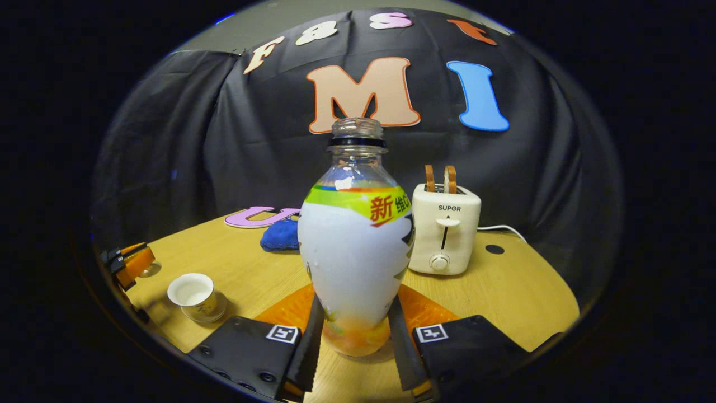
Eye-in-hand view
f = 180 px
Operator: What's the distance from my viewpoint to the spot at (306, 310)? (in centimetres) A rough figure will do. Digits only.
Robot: 9
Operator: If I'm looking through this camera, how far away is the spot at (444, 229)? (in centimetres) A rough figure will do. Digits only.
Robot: 22
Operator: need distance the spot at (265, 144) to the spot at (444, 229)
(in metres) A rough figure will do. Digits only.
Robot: 0.68
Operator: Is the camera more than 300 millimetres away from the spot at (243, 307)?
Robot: no
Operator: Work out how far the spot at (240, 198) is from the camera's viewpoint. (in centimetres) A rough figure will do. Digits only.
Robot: 74
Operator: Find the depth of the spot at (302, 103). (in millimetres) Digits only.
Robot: 530
